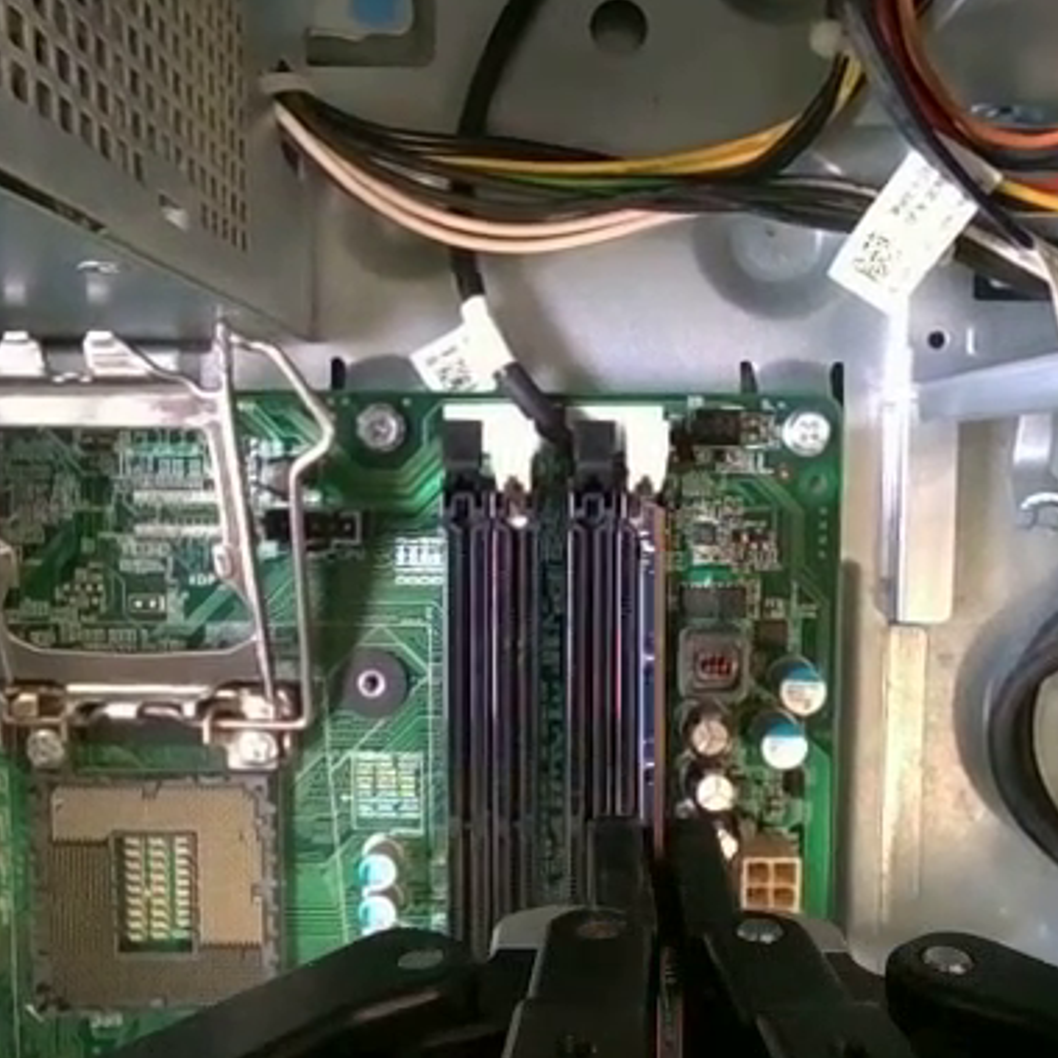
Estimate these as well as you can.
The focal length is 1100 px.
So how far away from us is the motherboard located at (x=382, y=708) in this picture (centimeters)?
approximately 18.9cm
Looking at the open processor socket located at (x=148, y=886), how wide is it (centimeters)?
approximately 4.0cm
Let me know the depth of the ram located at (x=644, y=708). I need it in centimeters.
approximately 17.7cm
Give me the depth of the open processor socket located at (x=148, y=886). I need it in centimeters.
approximately 19.0cm
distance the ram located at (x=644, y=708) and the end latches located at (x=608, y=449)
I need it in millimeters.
approximately 42mm
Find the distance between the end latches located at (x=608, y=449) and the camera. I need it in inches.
approximately 6.6in
